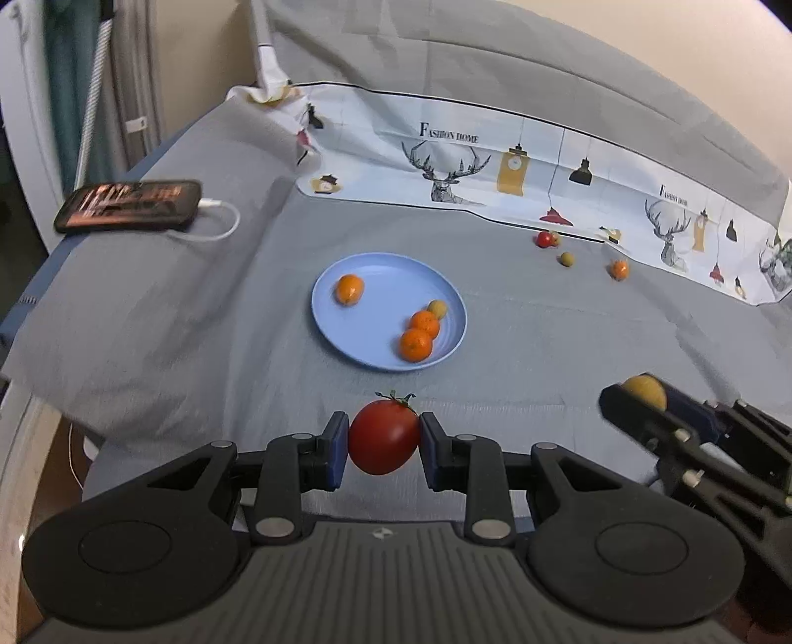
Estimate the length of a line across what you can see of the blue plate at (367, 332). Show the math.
True size ≈ 19.4 cm
Opposite edges: (312, 292), (465, 330)
Size in pixels = sqrt((465 - 312)^2 + (330 - 292)^2) = 158 px
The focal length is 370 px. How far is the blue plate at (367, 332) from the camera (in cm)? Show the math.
Distance = focal length * true size / size in pixels = 370 * 19.4 / 158 = 45.4 cm
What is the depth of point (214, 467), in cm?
8.0
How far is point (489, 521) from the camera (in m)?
0.062
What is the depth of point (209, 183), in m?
0.360
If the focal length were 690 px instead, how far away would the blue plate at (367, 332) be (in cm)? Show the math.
Distance = focal length * true size / size in pixels = 690 * 19.4 / 158 = 84.7 cm
